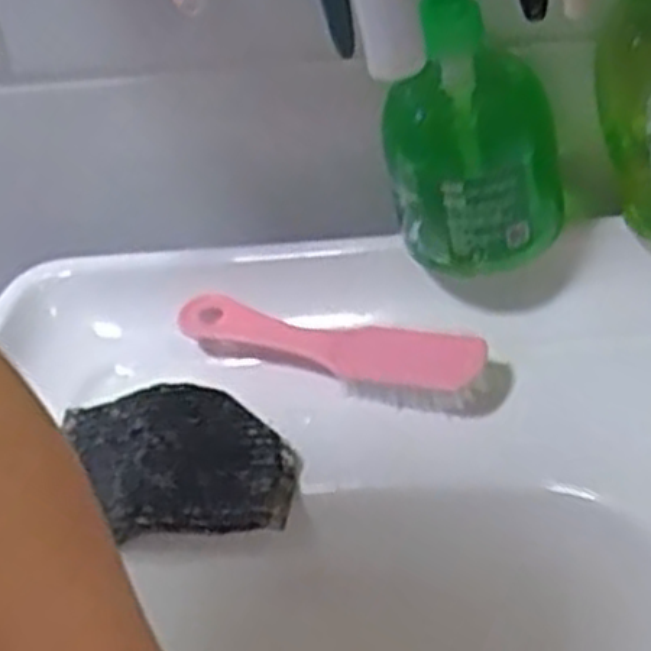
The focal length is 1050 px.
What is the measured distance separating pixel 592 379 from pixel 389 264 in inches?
4.85

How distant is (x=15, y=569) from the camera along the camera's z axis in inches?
12.70

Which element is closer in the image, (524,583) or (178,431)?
(524,583)

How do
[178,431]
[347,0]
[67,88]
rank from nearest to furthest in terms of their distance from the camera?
[347,0] → [178,431] → [67,88]

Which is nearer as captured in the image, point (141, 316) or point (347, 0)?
point (347, 0)

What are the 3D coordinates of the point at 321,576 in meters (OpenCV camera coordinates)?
(0.000, 0.112, 0.502)

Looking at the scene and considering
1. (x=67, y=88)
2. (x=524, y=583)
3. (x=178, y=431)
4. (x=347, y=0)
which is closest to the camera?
(x=347, y=0)

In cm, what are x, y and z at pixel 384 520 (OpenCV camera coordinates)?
(2.8, 8.8, 49.6)

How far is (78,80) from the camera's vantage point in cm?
58.2

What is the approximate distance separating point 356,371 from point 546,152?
14.1 centimetres

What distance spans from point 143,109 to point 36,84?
0.185ft

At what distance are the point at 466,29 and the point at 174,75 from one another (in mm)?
175

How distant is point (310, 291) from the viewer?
0.567m

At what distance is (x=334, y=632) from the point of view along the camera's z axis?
1.632ft

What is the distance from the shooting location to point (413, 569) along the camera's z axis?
490 millimetres

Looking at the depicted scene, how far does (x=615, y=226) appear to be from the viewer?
0.528 meters

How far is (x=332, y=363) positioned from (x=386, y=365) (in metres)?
0.031

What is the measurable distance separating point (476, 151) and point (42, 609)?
0.278 metres

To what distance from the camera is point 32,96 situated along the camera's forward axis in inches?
23.28

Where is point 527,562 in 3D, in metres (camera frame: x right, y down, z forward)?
(0.089, 0.104, 0.470)

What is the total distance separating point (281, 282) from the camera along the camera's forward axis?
22.49 inches

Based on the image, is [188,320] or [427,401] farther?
[188,320]

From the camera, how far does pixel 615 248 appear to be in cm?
52.6
